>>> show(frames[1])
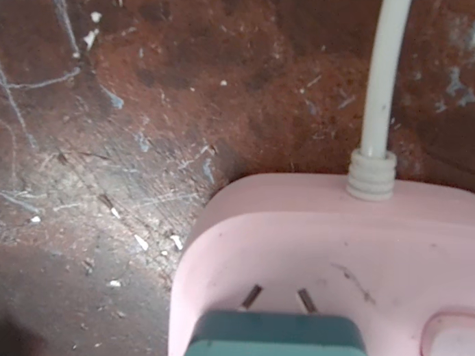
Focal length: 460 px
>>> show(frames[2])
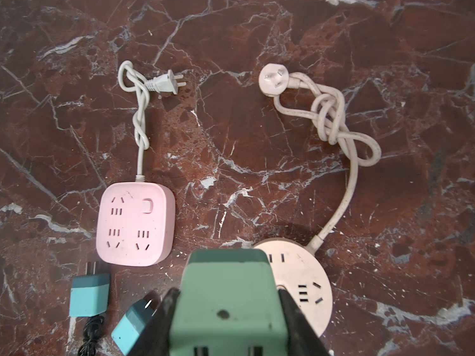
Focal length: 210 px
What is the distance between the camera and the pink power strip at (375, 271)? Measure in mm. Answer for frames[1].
107
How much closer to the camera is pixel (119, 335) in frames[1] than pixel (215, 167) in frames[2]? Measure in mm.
130
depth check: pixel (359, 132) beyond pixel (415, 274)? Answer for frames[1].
Yes.
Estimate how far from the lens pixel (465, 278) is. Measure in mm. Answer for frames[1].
105
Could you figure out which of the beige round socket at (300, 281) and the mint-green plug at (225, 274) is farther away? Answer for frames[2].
beige round socket
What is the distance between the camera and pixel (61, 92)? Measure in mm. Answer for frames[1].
135
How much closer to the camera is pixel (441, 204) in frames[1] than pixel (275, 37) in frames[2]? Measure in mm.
195
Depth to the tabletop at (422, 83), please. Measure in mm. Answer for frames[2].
265
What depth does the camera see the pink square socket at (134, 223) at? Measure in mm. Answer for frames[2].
264
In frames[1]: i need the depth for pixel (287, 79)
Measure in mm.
126
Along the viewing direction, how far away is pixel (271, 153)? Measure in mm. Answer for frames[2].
282
